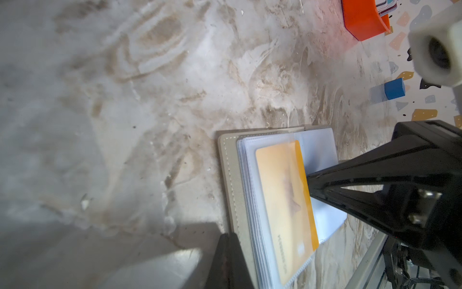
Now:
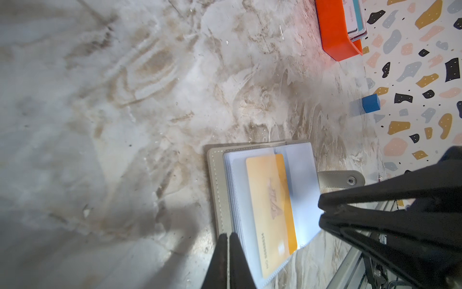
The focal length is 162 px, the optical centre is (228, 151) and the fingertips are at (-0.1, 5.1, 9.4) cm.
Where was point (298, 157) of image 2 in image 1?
[319, 145]
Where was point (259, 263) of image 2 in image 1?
[277, 267]
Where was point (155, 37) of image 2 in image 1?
[161, 0]
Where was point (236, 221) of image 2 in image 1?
[253, 217]
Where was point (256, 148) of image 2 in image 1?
[274, 134]
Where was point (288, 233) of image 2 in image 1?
[310, 228]
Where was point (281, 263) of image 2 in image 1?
[301, 265]
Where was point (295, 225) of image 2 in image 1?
[315, 220]
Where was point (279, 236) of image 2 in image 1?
[298, 236]
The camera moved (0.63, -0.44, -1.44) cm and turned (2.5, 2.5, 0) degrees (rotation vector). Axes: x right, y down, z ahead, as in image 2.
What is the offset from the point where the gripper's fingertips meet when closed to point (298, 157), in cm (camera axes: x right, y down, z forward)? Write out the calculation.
Same point in image 1: (319, 145)
Lens distortion: small
With the camera's turn undone = (319, 145) rotated by (-2.5, -2.5, 0) degrees = (310, 152)
Disparity in x = 310 - 298 = 12 px
Pixels from centre = 310 - 228 = 82 px
Depth = (focal length * move right - pixels from centre * move ahead) / disparity = (162 * 0.63 - 82 * (-1.44)) / 12 = (102.06 - (-118.08)) / 12 = 220.14 / 12 = 18.3 cm
Right of the camera = (x - centre x) * depth / focal length = (298 - 228) * 18.3 / 162 = 7.9 cm
Down from the camera = (y - centre y) * depth / focal length = (157 - 151) * 18.3 / 162 = 0.7 cm
From the fingertips = (right, down, depth) - fingertips = (7.9, 0.7, 18.3) - (-0.1, 5.1, 9.4) = (8.0, -4.4, 8.9) cm
Between the fingers? no
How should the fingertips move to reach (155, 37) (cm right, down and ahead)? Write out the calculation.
Same point in image 1: (161, 0)
Lens distortion: small
With the camera's turn undone = (161, 0) rotated by (-2.5, -2.5, 0) degrees = (155, 10)
Disparity in y = 10 - 37 = -27 px
Pixels from centre = 10 - 151 = -141 px
Depth = (focal length * move down - pixels from centre * move ahead) / disparity = (162 * (-0.44) - (-141) * (-1.44)) / (-27) = (-71.28 - 203.04) / (-27) = -274.32 / (-27) = 10.2 cm
Right of the camera ~ -4.5 cm
Down from the camera ~ -6.8 cm
From the fingertips = (right, down, depth) - fingertips = (-4.5, -6.8, 10.2) - (-0.1, 5.1, 9.4) = (-4.4, -11.9, 0.8) cm
Between the fingers? no
